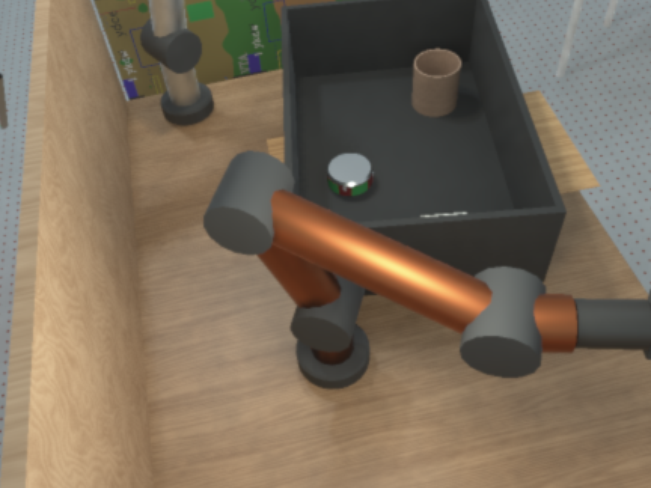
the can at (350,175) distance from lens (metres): 1.24
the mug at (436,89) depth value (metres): 1.33
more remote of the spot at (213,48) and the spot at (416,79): spot at (213,48)
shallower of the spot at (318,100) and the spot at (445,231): spot at (445,231)
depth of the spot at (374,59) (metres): 1.46
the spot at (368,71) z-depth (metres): 1.49
